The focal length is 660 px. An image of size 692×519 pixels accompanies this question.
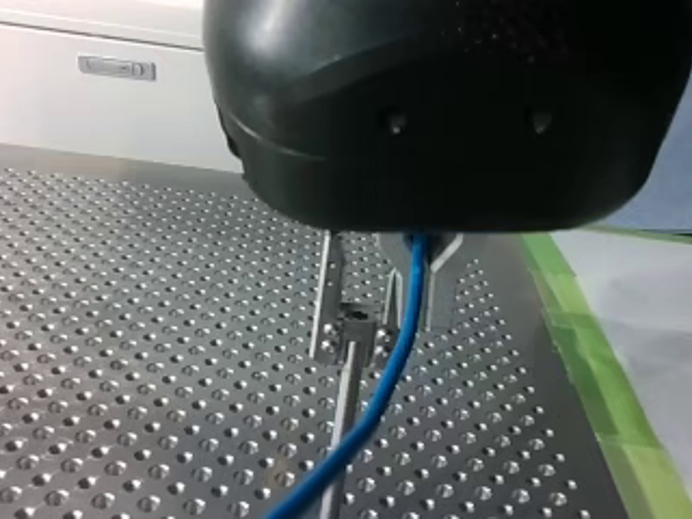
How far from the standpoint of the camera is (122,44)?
1065mm

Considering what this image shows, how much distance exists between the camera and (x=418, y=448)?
0.357 meters

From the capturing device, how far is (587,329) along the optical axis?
49.1 cm

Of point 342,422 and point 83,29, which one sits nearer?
point 342,422

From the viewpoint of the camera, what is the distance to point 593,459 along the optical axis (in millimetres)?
363

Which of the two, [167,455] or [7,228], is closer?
[167,455]

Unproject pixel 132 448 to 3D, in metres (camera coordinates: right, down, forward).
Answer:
(-0.105, 0.094, 0.330)

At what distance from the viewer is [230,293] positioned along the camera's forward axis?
18.69 inches

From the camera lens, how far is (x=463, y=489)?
12.98 inches

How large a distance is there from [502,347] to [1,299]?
0.333m

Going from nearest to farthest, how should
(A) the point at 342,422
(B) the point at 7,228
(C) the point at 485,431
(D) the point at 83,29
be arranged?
(A) the point at 342,422
(C) the point at 485,431
(B) the point at 7,228
(D) the point at 83,29

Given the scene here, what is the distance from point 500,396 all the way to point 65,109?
3.117 ft

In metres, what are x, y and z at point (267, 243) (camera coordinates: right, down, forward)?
(-0.066, -0.013, 0.555)

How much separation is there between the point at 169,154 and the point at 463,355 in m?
0.826

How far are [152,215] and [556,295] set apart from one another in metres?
0.349

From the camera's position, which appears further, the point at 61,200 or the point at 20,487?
the point at 61,200

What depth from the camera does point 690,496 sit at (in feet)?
1.139

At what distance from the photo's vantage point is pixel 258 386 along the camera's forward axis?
1.263 ft

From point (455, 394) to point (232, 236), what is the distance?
0.246 metres

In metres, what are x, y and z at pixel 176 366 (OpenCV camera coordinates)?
(-0.100, 0.063, 0.391)

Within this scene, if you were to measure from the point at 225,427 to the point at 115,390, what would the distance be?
0.219 ft

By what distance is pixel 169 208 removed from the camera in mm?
588

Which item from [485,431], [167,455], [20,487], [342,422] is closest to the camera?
[342,422]
